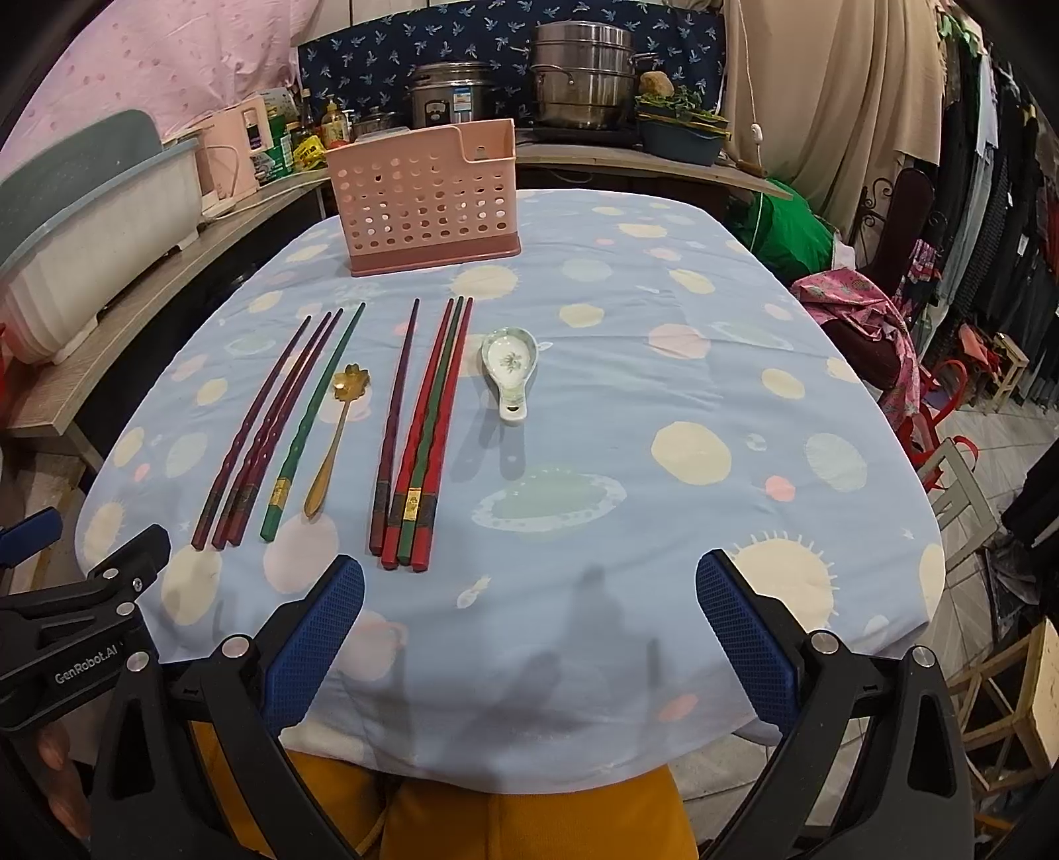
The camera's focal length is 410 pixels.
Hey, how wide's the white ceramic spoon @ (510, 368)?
3cm
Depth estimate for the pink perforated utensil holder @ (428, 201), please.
33cm
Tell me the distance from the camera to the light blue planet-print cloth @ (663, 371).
26cm
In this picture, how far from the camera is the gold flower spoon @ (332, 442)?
23cm
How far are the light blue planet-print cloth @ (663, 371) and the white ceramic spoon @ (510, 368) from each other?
10cm
